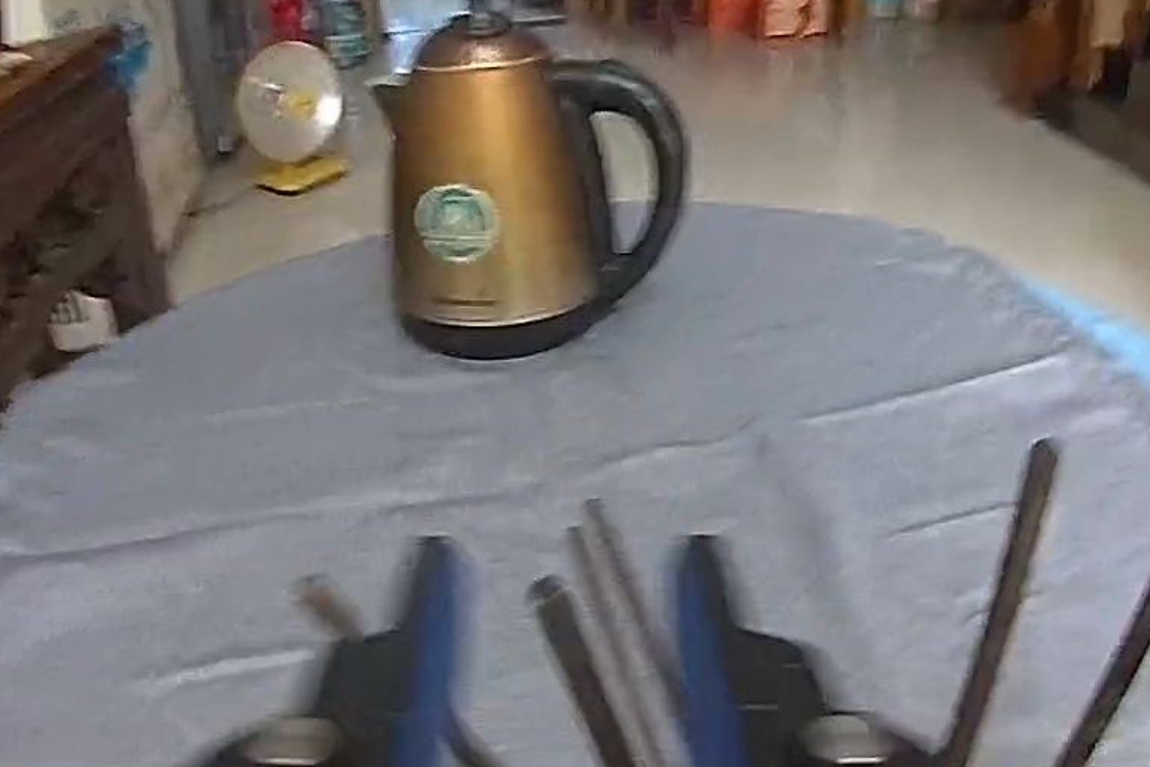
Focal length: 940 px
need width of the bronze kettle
approx. 20.3 cm
